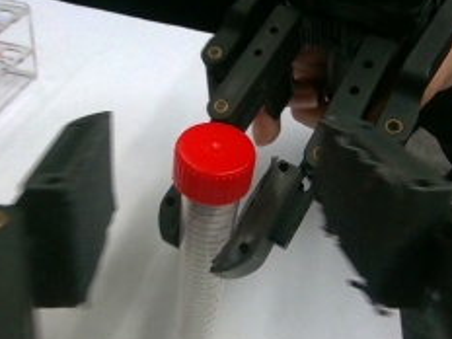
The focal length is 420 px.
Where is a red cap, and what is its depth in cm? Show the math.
Pixel: (213, 149)
Opposite edges: (214, 123), (214, 205)
Span in the image = 205 − 123 = 82 px
Real span ≈ 2.2 cm
Depth = focal length × real span / span in the image = 420 × 2.2 / 82 = 11.3 cm
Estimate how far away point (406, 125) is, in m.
0.13
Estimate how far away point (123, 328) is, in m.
0.22
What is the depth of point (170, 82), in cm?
41.9
